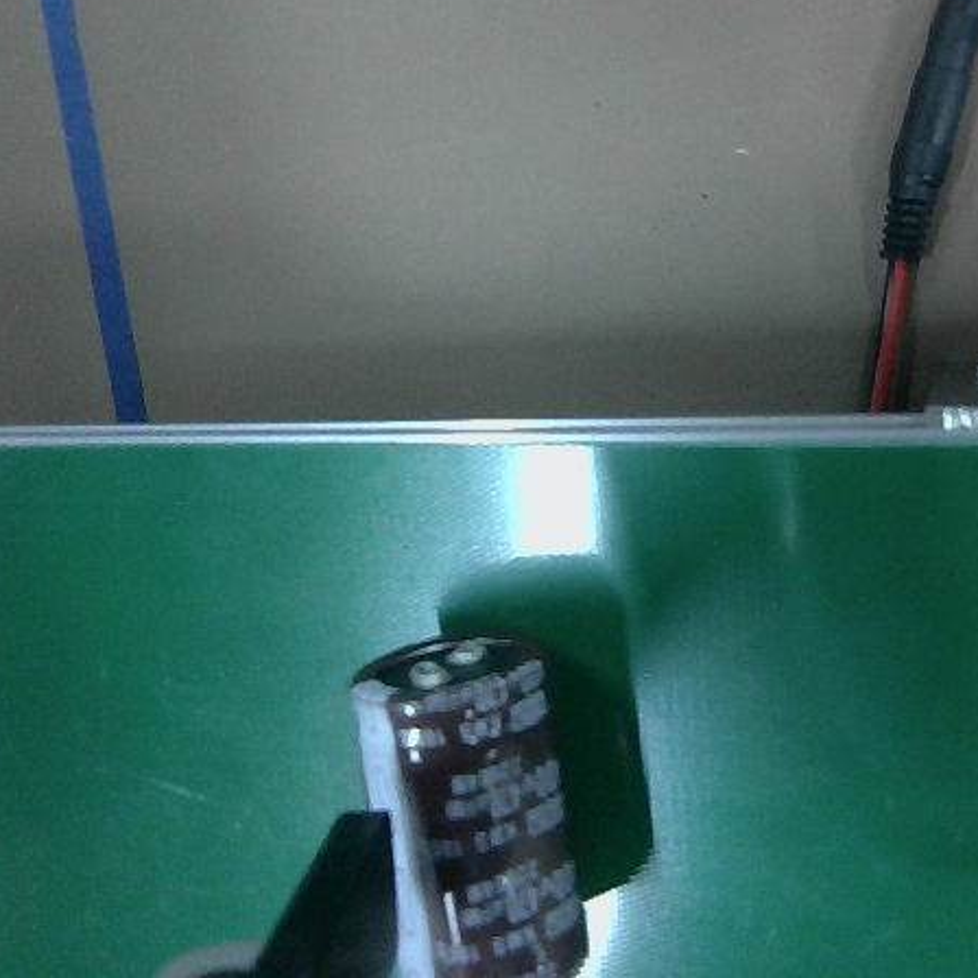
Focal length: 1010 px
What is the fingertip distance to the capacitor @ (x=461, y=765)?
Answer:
37 millimetres
